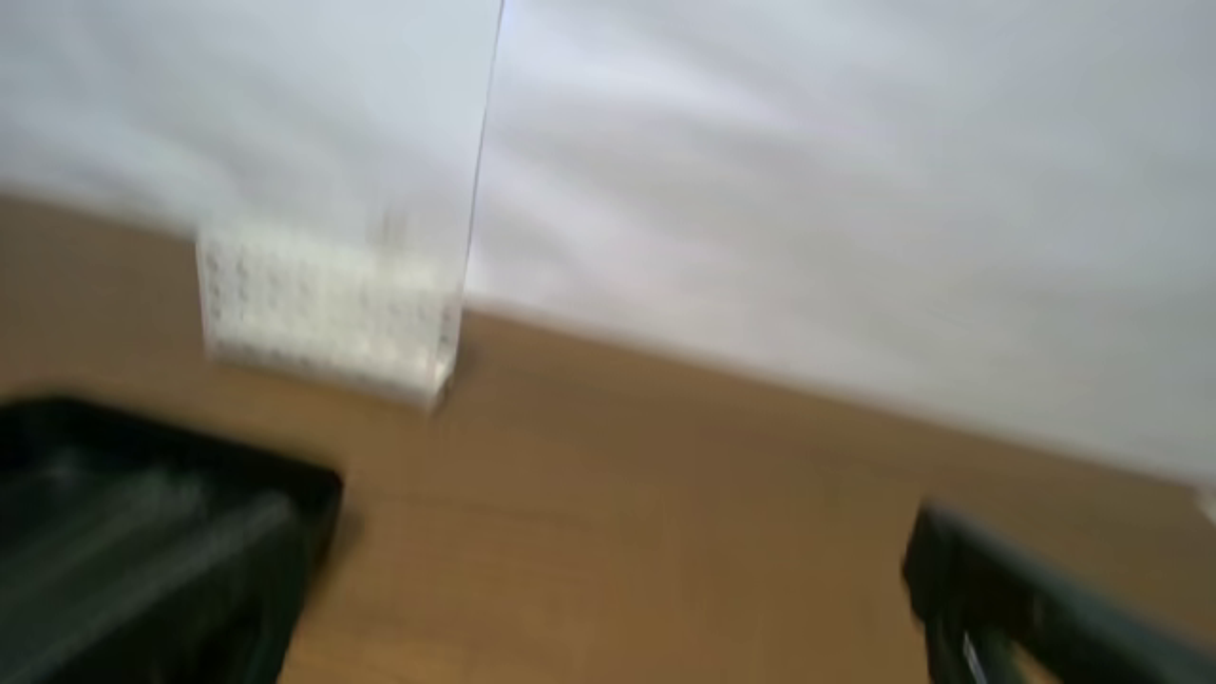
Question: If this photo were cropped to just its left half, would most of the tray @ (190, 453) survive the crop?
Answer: Yes

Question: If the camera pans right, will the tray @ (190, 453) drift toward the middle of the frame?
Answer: No

